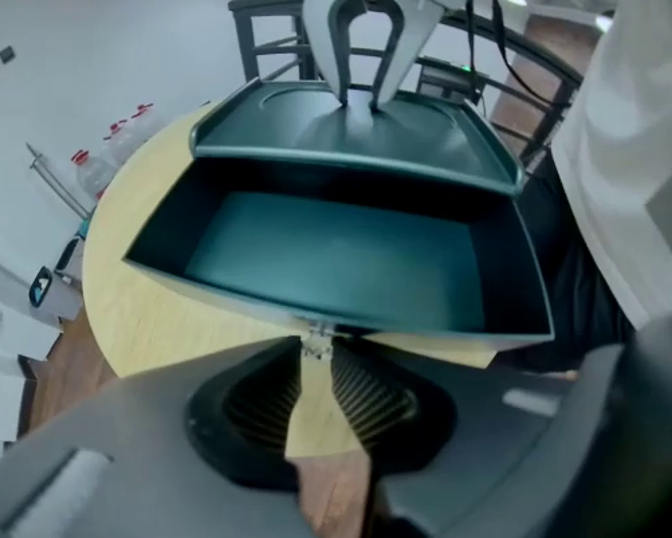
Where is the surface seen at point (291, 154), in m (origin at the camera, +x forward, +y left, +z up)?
(0.118, 0.028, 0.076)

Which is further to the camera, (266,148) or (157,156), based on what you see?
(157,156)

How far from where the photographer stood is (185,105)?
1224 millimetres

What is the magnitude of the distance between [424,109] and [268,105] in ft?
0.496

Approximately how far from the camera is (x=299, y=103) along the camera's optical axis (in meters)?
0.144

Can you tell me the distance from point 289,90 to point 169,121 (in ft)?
6.808

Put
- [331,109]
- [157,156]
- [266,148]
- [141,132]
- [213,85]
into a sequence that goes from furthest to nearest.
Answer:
[213,85] > [141,132] > [157,156] > [331,109] > [266,148]

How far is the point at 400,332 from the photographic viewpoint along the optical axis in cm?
11.6

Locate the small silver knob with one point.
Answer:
(315,338)

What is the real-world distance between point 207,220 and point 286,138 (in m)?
0.109

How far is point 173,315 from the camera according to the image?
0.490 feet

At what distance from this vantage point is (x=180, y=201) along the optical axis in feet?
0.428

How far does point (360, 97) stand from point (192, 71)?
7.822ft

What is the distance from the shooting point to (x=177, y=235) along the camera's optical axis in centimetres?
13.6

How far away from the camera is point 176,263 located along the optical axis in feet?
0.459

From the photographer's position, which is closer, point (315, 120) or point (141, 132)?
point (315, 120)

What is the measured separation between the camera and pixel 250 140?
0.121 m

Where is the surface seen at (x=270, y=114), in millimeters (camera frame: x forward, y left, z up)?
(135, 53, 131)
